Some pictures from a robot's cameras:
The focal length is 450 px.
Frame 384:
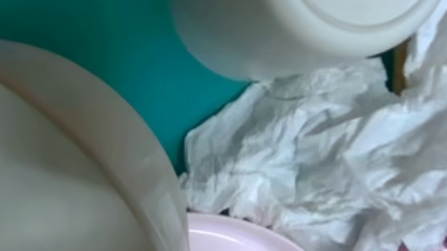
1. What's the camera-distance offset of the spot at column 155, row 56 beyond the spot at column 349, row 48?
6.8cm
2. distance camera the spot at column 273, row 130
17.6cm
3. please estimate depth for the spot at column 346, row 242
19.9cm
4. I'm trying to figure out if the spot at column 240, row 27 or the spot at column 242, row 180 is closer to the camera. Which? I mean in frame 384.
the spot at column 240, row 27
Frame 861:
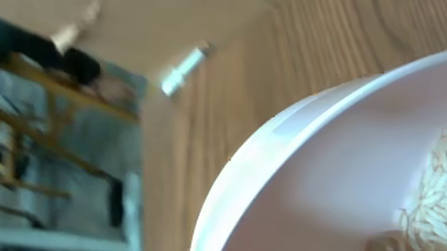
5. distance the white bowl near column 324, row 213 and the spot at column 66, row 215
219.0cm
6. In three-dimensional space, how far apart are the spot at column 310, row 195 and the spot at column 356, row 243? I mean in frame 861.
2.3cm
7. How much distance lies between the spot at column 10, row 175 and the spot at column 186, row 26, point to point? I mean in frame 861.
220.6cm
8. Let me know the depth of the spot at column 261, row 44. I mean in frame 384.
14.2cm
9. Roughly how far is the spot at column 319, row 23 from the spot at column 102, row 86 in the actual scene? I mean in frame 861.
142.9cm
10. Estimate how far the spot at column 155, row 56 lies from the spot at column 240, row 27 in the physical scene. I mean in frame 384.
5.8cm
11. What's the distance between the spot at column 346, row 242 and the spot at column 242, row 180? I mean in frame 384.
5.8cm
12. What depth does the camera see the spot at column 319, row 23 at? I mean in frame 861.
33.4cm
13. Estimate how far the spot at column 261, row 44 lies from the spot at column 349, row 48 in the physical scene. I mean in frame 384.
3.0cm
